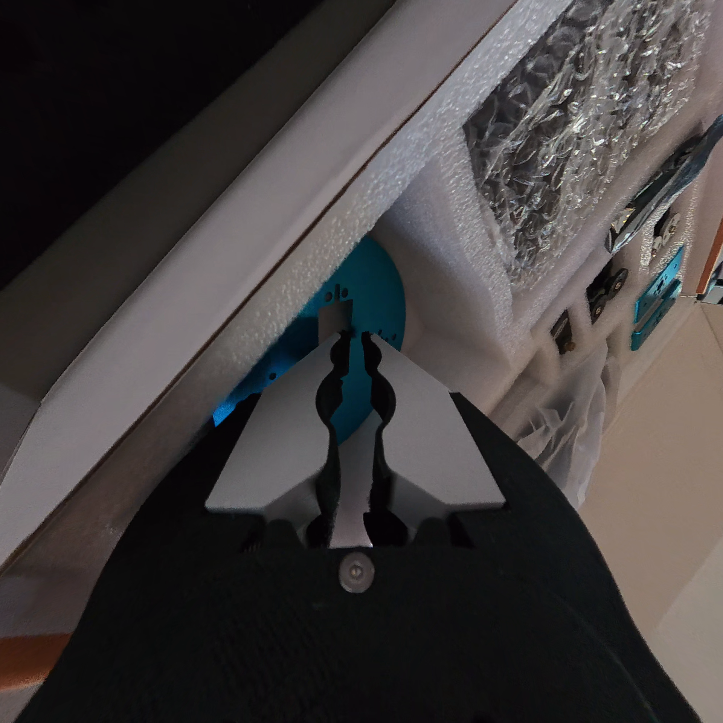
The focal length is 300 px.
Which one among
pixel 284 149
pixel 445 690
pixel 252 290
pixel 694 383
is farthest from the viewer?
pixel 694 383

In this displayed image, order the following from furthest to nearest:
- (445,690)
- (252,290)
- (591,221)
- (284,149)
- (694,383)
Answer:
(694,383) > (591,221) > (284,149) > (252,290) > (445,690)

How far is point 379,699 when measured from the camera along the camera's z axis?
0.038m

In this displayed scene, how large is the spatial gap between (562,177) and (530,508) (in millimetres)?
119

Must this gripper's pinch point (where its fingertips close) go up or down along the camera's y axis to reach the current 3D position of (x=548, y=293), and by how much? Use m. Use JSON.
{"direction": "up", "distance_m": 0.019}

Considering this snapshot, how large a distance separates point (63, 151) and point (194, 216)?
3.7 centimetres

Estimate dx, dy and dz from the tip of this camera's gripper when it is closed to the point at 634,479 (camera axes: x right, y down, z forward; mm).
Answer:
(255, 123, 129)

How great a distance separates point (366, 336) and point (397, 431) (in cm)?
5.7

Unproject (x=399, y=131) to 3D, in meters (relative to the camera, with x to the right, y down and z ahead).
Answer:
(0.009, -0.052, 0.069)

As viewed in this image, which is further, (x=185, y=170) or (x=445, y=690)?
(x=185, y=170)

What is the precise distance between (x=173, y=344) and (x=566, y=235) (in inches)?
6.19

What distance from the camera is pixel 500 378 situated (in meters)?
0.157

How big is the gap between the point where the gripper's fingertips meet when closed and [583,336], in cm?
14.5

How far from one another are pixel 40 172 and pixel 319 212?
75 millimetres

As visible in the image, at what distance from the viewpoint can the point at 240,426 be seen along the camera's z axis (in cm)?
8.4

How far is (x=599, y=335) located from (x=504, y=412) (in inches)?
3.22

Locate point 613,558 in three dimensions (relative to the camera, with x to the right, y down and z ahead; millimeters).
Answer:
(246, 192, 296)

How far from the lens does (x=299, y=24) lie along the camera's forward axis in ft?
0.348

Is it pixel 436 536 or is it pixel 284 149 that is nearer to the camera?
pixel 436 536

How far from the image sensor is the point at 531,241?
0.406ft

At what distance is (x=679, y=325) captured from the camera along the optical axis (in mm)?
260

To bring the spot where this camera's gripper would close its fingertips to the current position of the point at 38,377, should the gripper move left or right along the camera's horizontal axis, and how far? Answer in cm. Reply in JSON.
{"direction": "left", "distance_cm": 11.3}

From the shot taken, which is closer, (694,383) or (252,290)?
(252,290)

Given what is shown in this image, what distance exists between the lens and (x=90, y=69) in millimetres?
75

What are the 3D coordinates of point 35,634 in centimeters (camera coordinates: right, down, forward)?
(-6.6, 5.6, 6.2)

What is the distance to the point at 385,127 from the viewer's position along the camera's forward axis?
0.219ft

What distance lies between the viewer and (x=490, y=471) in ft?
0.234
